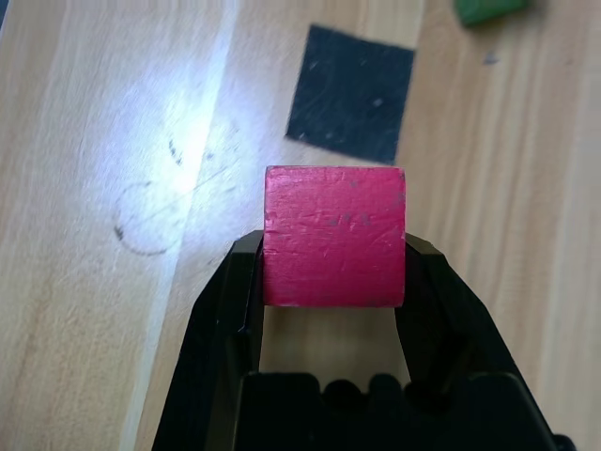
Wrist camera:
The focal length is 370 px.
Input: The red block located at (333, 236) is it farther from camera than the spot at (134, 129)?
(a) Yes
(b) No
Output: b
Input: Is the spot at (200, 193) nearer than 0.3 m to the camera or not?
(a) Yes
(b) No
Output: a
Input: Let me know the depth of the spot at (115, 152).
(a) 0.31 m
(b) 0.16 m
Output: b
